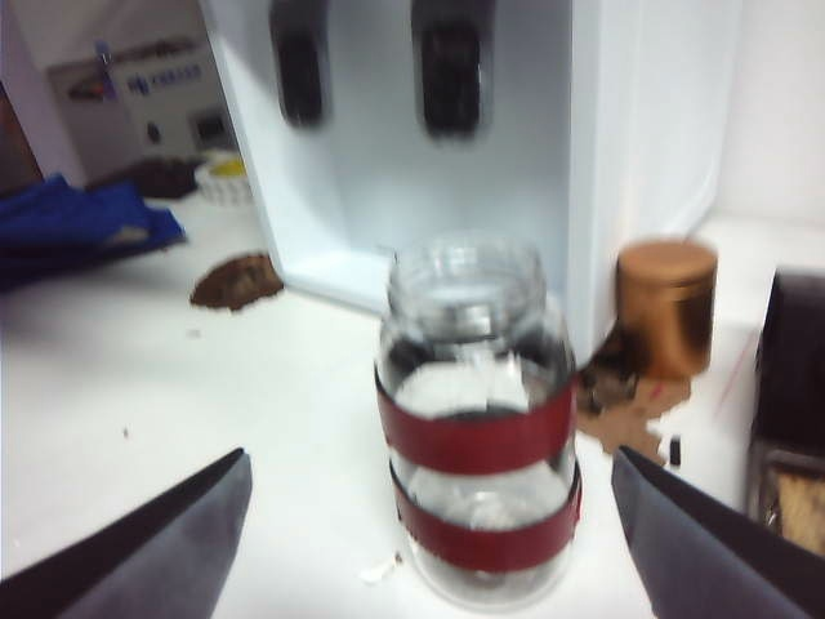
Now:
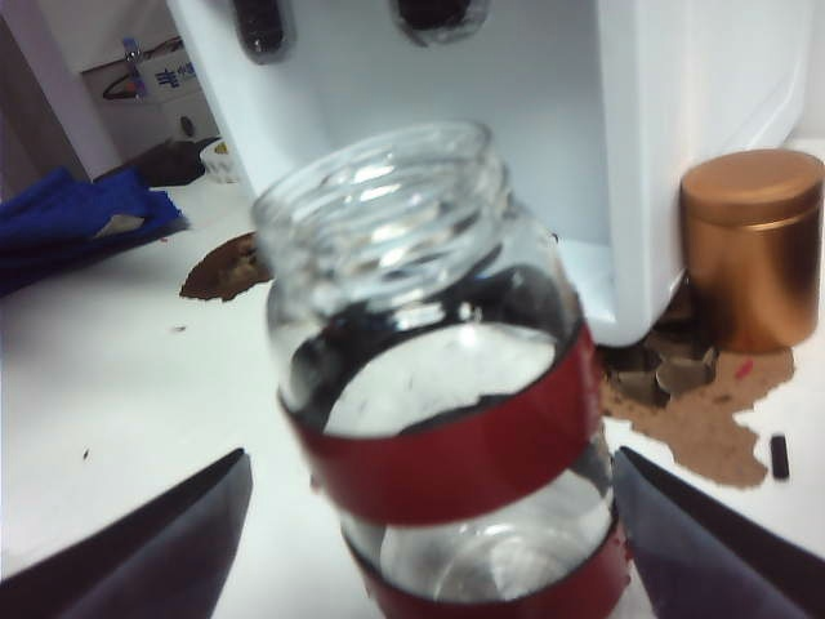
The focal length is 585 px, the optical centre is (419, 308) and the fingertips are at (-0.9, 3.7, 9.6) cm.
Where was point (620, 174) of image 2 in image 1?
[576, 248]
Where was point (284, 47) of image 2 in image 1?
[321, 123]
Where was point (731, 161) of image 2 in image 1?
[655, 246]
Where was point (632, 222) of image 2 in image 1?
[582, 282]
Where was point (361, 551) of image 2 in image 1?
[402, 484]
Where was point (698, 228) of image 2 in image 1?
[628, 290]
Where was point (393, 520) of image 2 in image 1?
[435, 468]
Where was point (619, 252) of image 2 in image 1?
[571, 302]
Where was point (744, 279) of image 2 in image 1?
[659, 328]
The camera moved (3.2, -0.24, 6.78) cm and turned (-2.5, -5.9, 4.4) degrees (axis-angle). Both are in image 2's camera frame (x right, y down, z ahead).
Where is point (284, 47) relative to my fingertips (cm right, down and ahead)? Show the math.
Same point in image 1: (321, 123)
Lens distortion: small
Corrected for the turn = (321, 123) rotated by (2.5, 5.9, -4.4) degrees = (366, 103)
Disparity in x = 366 - 284 = 82 px
Pixels from centre = 366 - 419 = -53 px
Depth = (focal length × move right - pixels from centre × move ahead) / disparity = (585 × 3.2 - (-53) × 6.78) / 82 = (1872 - (-359.34)) / 82 = 2231.34 / 82 = 27.2 cm
Right of the camera = (x - centre x) × depth / focal length = (284 - 419) × 27.2 / 585 = -6.3 cm
Down from the camera = (y - centre y) × depth / focal length = (47 - 308) × 27.2 / 585 = -12.1 cm
From the fingertips = (right, down, depth) - fingertips = (-6.3, -12.1, 27.2) - (-0.9, 3.7, 9.6) = (-5.4, -15.8, 17.6) cm
Between the fingers? no
